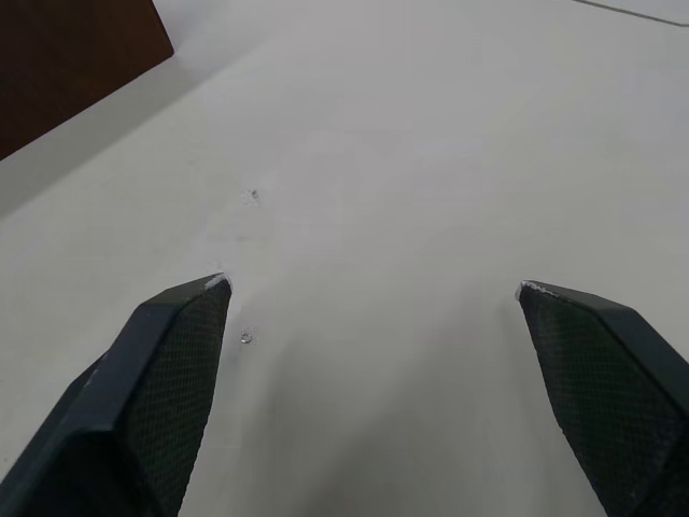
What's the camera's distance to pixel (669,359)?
2.5 in
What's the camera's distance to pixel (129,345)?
2.5 in
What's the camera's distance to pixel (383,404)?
4.0 in
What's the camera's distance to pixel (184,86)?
8.1 in
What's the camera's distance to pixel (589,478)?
2.9 in
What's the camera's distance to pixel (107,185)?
6.6 in
